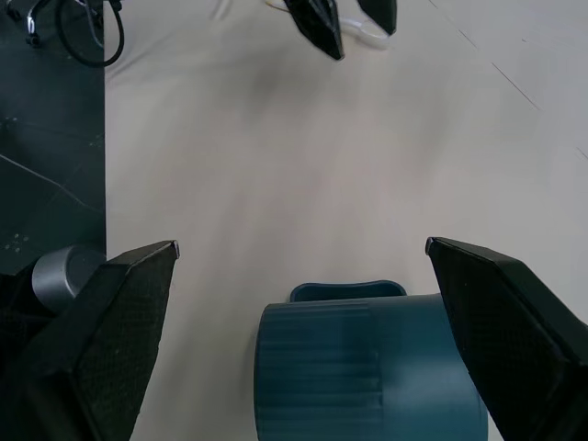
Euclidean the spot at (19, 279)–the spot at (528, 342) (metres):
0.497
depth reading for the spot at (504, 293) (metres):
0.068
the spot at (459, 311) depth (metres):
0.085
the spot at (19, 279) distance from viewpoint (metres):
0.412
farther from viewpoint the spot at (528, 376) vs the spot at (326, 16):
spot at (326, 16)
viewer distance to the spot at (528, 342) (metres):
0.062
